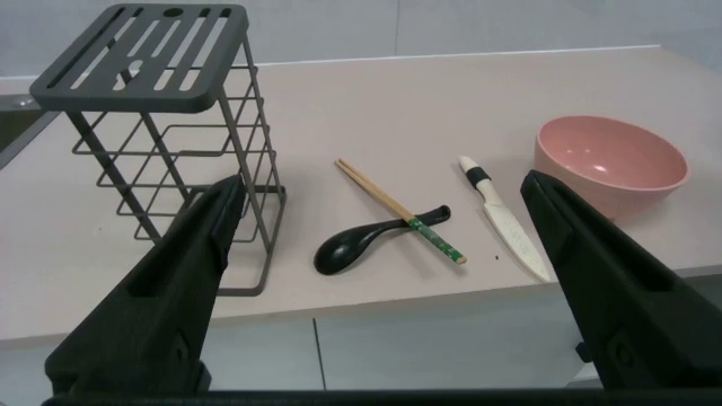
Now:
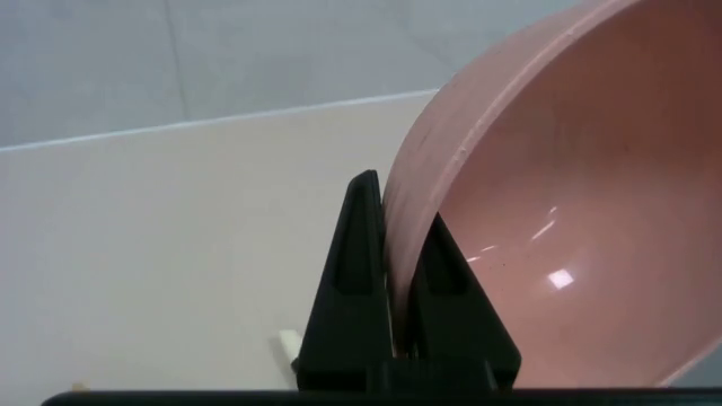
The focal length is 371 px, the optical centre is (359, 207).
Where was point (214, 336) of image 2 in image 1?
[415, 154]
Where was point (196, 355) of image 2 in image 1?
[404, 160]
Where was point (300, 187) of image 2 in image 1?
[477, 92]
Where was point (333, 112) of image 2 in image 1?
[509, 47]
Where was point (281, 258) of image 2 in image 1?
[461, 126]
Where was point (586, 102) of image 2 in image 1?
out of view
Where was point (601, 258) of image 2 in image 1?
out of view
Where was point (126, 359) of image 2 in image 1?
[363, 154]
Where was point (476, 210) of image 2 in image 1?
out of view
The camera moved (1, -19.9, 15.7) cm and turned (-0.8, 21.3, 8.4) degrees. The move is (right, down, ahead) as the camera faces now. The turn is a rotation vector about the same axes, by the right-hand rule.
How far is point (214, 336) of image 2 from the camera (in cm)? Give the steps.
In image 1: (415, 154)
Lens distortion: small
With the camera's turn undone = (415, 154) rotated by (0.8, -21.3, -8.4) degrees = (267, 150)
Shift in y = 150 - 336 = -186 px
Pixels from centre = 150 - 207 = -57 px
Depth = (focal length · move down - pixels from centre · move ahead) / shift = (371 · (-19.9) - (-57) · 15.7) / (-186) = (-7382.9 - (-894.9)) / (-186) = -6488 / (-186) = 34.9 cm
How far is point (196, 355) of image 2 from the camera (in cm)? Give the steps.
In image 1: (404, 160)
Lens distortion: small
With the camera's turn undone = (404, 160) rotated by (0.8, -21.3, -8.4) degrees = (256, 157)
Shift in y = 157 - 355 = -198 px
Pixels from centre = 157 - 207 = -50 px
Depth = (focal length · move down - pixels from centre · move ahead) / shift = (371 · (-19.9) - (-50) · 15.7) / (-198) = (-7382.9 - (-785)) / (-198) = -6597.9 / (-198) = 33.3 cm
